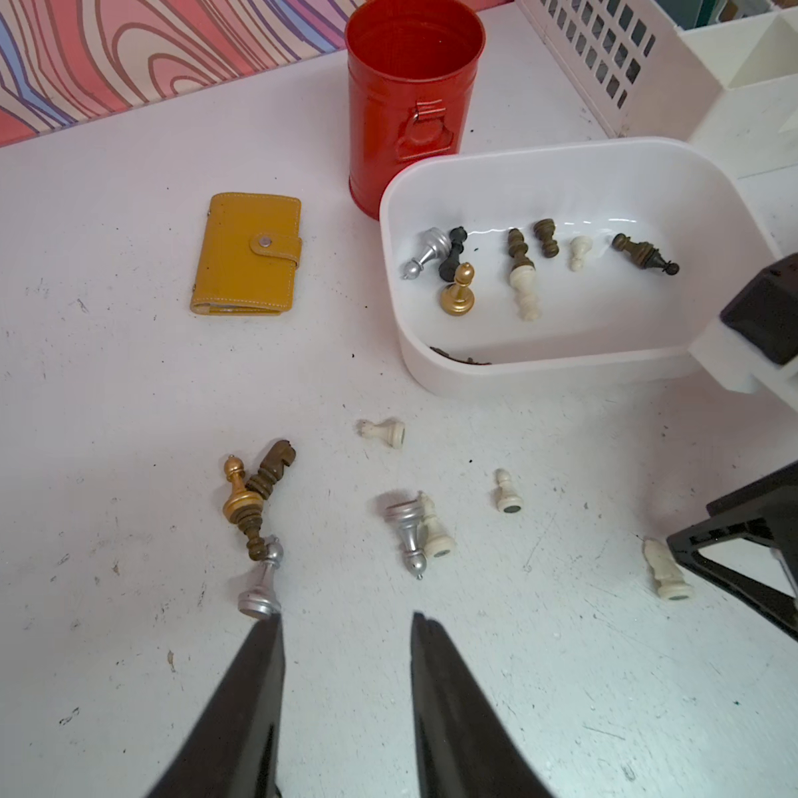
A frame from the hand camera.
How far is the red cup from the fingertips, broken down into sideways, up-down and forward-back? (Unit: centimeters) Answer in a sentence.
The move that takes the tool tip to the red cup, in its own frame, is 4.8 centimeters right, 11.4 centimeters up and 28.0 centimeters forward.

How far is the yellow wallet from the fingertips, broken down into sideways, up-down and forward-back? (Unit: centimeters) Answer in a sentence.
The move that takes the tool tip to the yellow wallet, in its own frame, is 7.4 centimeters left, 1.9 centimeters up and 30.0 centimeters forward.

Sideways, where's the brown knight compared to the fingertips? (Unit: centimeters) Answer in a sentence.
The lateral move that lines the hand up with the brown knight is 4.3 centimeters left.

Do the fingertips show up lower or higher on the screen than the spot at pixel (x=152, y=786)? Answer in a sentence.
The fingertips are higher in the photo.

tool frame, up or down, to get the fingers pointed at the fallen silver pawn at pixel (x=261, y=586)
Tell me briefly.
Shift down.

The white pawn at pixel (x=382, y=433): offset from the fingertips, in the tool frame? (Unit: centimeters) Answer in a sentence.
Move the gripper 2.7 centimeters right, 7.2 centimeters down and 19.5 centimeters forward.

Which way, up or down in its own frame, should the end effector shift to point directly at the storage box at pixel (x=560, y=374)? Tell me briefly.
It's down in the gripper's frame.

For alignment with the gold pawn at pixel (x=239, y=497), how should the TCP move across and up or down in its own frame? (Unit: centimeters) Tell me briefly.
Shift 6.3 centimeters left and 8.9 centimeters down.

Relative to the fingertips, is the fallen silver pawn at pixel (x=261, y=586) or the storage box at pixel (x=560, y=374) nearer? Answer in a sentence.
Comparing distances from the fingertips to the fallen silver pawn at pixel (x=261, y=586) and to the storage box, the shorter one belongs to the fallen silver pawn.

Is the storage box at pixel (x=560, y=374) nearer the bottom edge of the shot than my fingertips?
No.

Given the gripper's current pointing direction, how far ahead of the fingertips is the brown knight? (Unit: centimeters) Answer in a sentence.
The remaining forward travel before the fingers are even with the brown knight is 17.6 centimeters.

